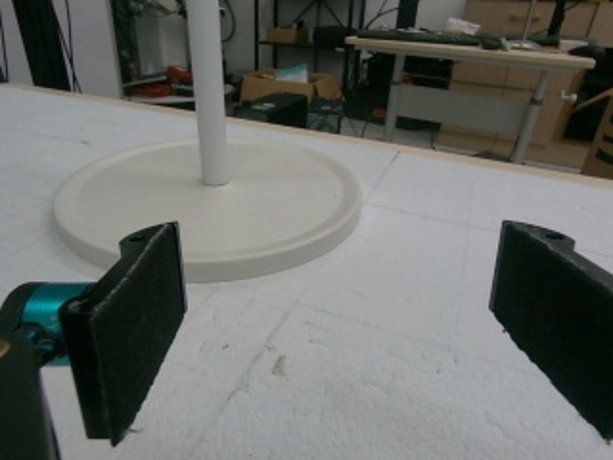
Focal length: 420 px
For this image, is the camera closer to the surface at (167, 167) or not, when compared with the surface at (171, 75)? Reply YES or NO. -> YES
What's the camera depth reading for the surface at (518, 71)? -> 2.163 meters
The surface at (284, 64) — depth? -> 3.187 meters
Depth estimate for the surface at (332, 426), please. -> 0.146 meters
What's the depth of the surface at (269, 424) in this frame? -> 0.145 meters
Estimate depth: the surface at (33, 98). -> 0.532 meters
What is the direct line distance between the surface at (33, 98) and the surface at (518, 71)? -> 2.275 meters
